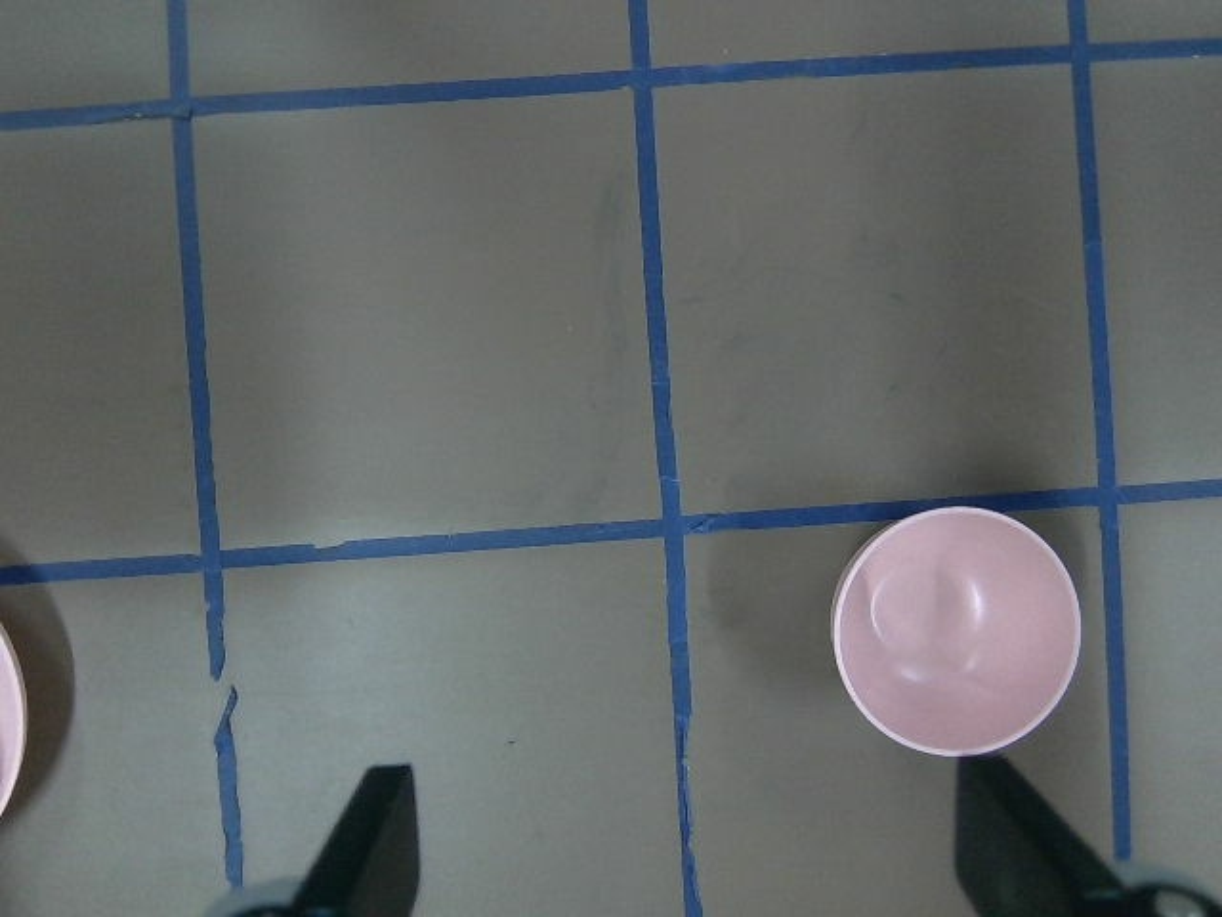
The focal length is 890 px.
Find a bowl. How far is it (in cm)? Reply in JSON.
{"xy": [957, 621], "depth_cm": 46.8}
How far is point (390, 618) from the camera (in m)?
0.466
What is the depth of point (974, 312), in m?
0.468
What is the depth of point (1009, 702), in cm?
44.3
